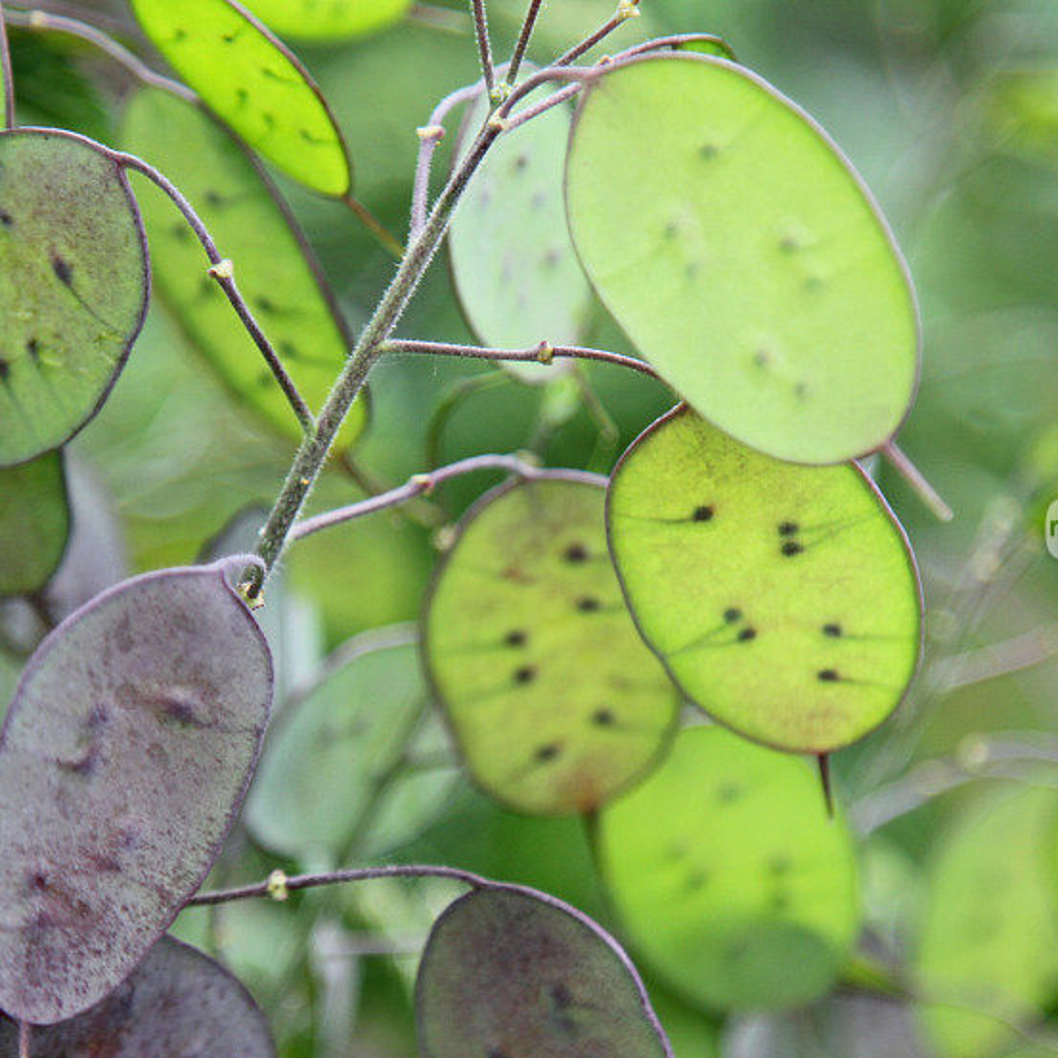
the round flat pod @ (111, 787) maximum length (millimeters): 43
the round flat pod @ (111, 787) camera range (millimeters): 180
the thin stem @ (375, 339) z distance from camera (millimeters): 195
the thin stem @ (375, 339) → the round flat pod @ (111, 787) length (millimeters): 48
